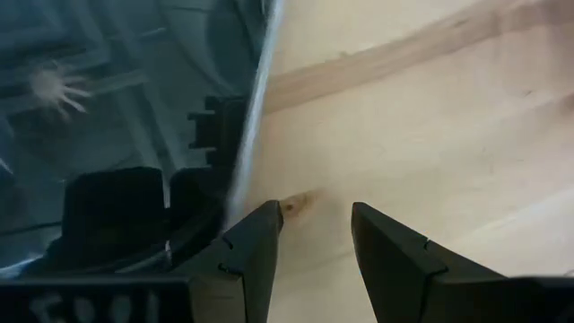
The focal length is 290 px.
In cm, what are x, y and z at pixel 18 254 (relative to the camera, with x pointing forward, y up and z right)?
(9.6, -3.0, -9.1)

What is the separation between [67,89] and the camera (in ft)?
0.302

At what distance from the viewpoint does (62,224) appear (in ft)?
0.319

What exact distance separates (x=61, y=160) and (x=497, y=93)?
15.9cm

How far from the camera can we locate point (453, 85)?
0.108 meters

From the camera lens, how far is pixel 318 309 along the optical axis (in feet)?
0.362

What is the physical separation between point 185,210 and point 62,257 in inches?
1.74

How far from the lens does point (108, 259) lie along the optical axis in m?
0.100

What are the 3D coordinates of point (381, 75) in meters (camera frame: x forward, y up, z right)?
(0.103, 0.031, 0.033)

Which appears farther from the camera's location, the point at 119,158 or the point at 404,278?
the point at 119,158

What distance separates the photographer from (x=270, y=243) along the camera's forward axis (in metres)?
0.085

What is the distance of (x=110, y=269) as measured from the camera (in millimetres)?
100

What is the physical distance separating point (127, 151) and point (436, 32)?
4.58 inches

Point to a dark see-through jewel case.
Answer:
[117,107]

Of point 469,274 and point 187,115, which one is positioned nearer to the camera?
point 469,274

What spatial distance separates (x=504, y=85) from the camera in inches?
4.41

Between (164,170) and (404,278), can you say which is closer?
(404,278)

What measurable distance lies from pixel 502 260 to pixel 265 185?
0.107m
